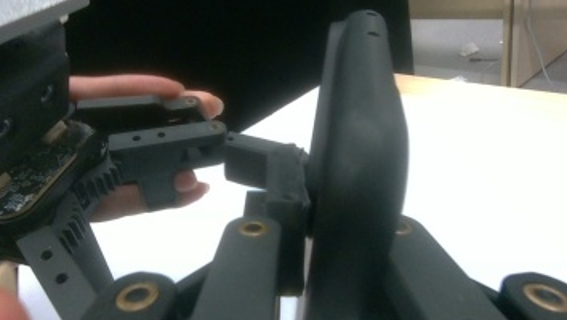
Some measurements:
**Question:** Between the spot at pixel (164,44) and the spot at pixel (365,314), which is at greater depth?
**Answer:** spot at pixel (164,44)

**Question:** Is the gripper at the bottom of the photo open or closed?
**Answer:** It looks closed on the tall dark object between its jaws.

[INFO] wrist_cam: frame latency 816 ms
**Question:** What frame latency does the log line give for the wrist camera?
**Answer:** The log line gives a frame latency of 816 ms.

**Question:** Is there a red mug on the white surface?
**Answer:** No, there isn't one.

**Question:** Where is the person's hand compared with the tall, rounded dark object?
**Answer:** The hand is to the left of the tall dark object.

